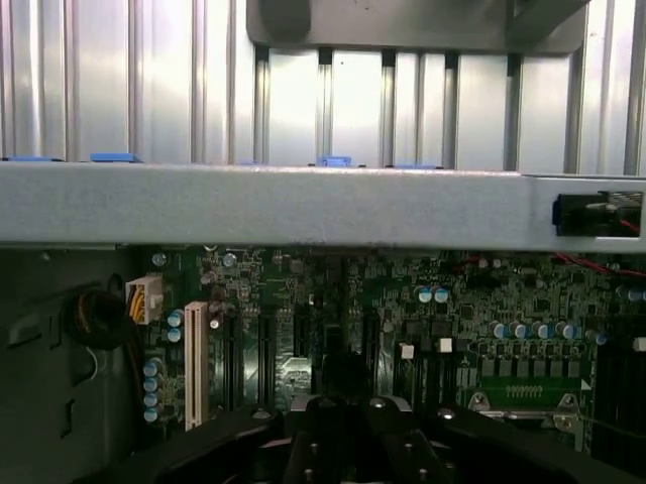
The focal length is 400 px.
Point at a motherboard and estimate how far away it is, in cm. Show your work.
Position in the image: (497, 333)
Edges: (142, 339), (597, 353)
Apparent size = √((597 − 142)² + (353 − 339)²) = 455 px
Real size ≈ 27.5 cm
Depth = focal length × real size ÷ apparent size = 400 × 27.5 ÷ 455 = 24.2 cm
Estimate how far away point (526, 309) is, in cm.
23.7
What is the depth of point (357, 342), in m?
0.237
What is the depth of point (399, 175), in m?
0.083
